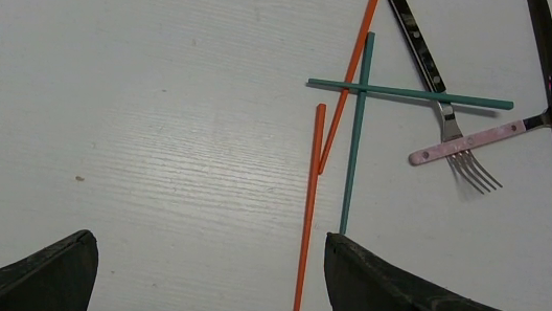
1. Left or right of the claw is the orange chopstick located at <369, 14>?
right
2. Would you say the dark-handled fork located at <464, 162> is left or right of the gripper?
right
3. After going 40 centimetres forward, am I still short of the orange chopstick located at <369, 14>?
No
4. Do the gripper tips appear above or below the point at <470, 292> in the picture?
Above
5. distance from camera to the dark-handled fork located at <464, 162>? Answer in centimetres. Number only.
37.1
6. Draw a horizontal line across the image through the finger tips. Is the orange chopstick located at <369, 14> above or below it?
Above
